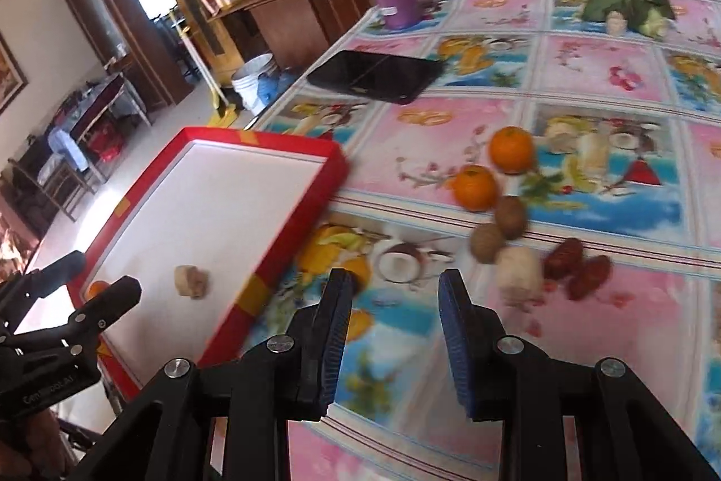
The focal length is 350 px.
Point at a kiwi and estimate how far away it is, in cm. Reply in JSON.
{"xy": [485, 239], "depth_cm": 19.3}
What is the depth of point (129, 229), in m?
0.33
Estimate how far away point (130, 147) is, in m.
2.87
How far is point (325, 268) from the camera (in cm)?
23.7
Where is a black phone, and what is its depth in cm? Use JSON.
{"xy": [391, 78], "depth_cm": 36.9}
